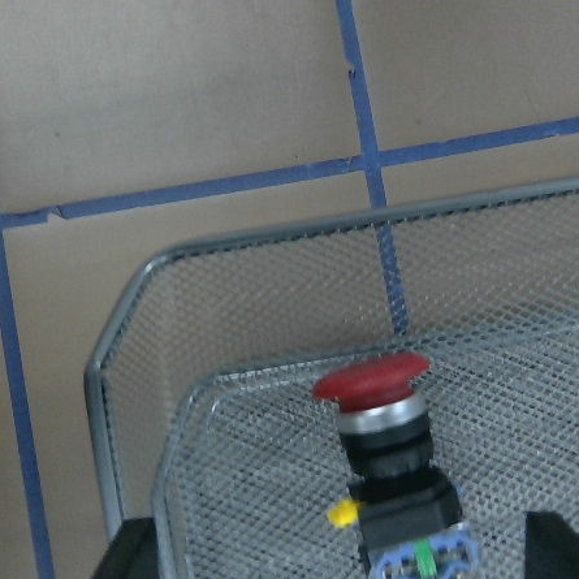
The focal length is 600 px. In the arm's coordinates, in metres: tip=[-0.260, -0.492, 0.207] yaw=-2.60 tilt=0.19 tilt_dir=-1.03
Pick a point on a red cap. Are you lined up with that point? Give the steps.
Red cap: pixel (375, 383)
Going straight down, the gripper lands at: (315, 445)
Gap right in the image ≈ 0.020 m
Gap up in the image ≈ 0.038 m
Image right, in the arm's axes = (cos(yaw), sin(yaw)) = (cos(-2.60), sin(-2.60)) = (-0.857, -0.516)
Image up, in the arm's axes = (-sin(yaw), cos(yaw)) = (0.516, -0.857)
Move = gap right × image right + gap up × image up = 0.020 × (-0.857, -0.516) + 0.038 × (0.516, -0.857) = (0.002, -0.043) m
Target = tip + move = (-0.260, -0.492) + (0.002, -0.043) = (-0.258, -0.535) m
Length of the move = √(0.002² + (-0.043)²) = 0.043 m
Lined up (within 0.02 m)? 0.043 ≥ 0.02, so no
